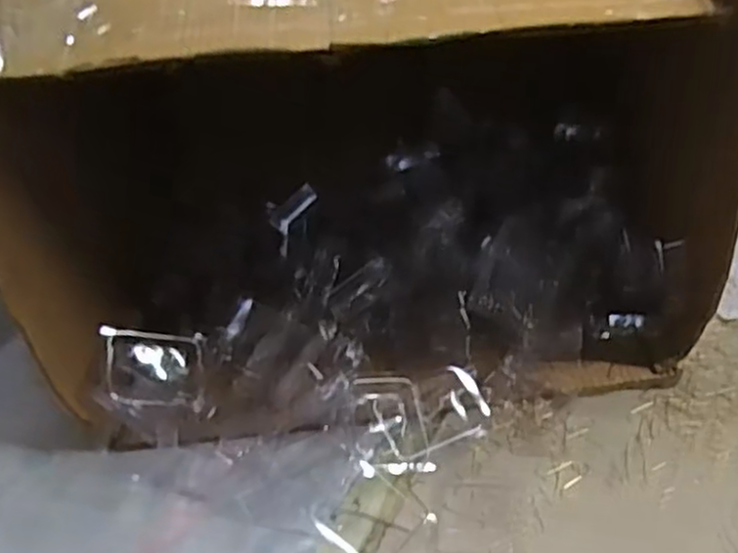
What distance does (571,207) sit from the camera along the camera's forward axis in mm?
760

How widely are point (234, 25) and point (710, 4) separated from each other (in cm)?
33.0

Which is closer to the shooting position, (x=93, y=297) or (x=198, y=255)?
(x=93, y=297)

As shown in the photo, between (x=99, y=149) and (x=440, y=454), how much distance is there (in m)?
0.383

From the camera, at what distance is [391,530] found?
21.53 inches

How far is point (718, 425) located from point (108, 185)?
563 mm

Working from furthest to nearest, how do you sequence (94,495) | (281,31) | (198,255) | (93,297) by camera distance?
(198,255), (93,297), (94,495), (281,31)

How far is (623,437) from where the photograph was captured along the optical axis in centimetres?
59.9

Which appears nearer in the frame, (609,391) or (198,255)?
(609,391)

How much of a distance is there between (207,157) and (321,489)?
361mm

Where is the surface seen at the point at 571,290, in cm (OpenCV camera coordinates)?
(18.9, 1.4, 67.9)

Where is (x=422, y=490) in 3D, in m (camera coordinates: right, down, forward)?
(0.044, 0.173, 0.579)

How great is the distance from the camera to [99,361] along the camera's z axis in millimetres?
666

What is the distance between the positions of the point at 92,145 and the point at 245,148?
0.176 metres

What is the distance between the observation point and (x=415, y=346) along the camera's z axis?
0.685 m

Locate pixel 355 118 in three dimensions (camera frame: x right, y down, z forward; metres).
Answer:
(-0.011, -0.168, 0.855)

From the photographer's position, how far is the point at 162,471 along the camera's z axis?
62.4 cm

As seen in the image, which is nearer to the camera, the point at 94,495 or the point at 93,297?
the point at 94,495

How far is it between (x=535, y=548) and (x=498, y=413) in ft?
0.513

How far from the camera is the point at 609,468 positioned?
56.5 cm

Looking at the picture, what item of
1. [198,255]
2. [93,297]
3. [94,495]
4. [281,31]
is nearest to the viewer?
[281,31]

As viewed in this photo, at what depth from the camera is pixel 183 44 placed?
0.539m

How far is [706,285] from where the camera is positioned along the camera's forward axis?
2.040ft
